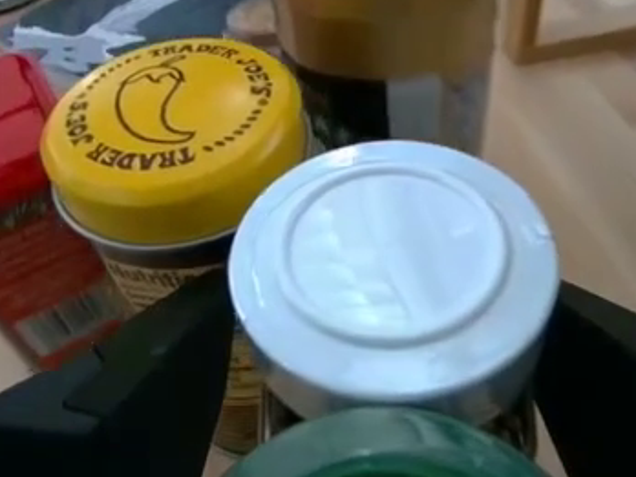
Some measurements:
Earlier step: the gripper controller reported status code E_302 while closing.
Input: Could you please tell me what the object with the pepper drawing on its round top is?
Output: It is a Trader Joe's container with a yellow lid.
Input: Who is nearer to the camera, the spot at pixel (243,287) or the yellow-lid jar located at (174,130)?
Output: The spot at pixel (243,287) sits closer.
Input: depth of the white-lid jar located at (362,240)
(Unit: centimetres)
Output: I'd say 8.2 cm.
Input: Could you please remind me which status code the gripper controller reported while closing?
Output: The gripper controller reported status code E_302.
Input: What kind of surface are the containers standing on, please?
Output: A light tan, wood-like surface
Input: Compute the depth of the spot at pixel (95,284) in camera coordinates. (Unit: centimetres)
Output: That's 17.7 cm.
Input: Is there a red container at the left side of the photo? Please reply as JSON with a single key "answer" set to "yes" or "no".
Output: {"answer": "yes"}
